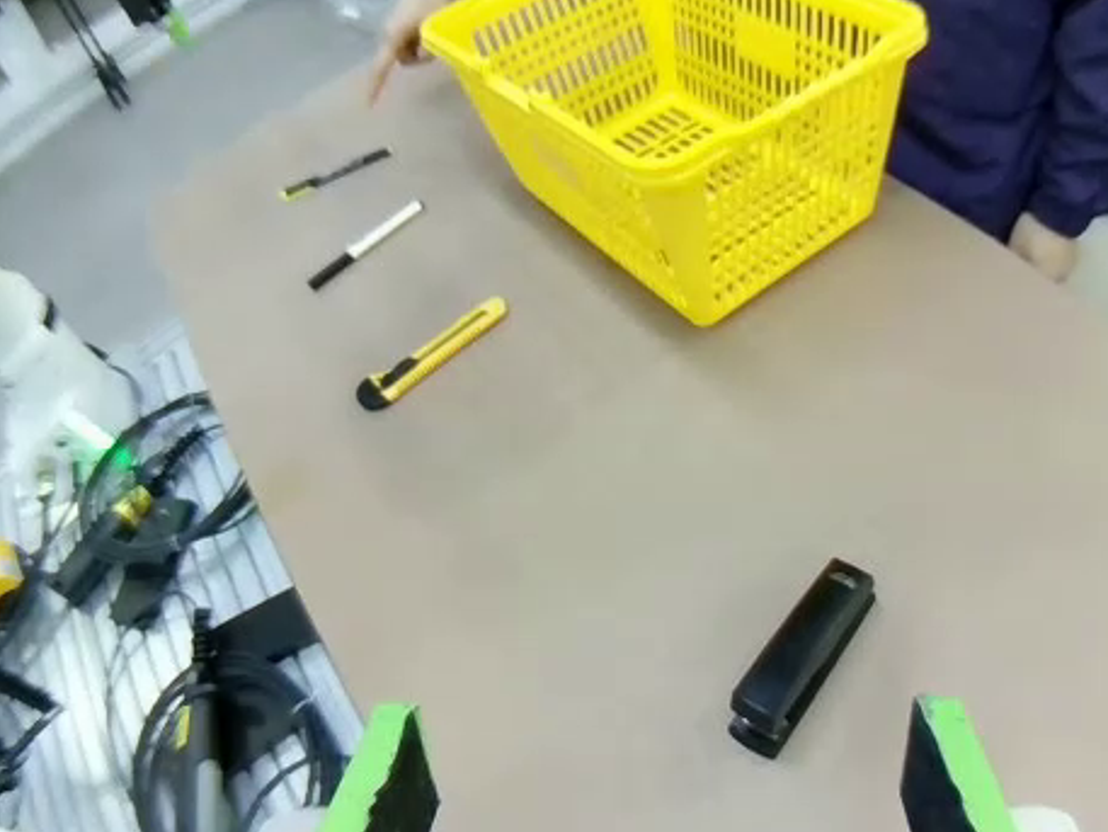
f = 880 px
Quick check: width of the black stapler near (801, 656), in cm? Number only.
3.8

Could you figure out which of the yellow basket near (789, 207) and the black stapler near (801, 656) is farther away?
yellow basket

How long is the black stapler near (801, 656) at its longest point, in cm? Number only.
12.0

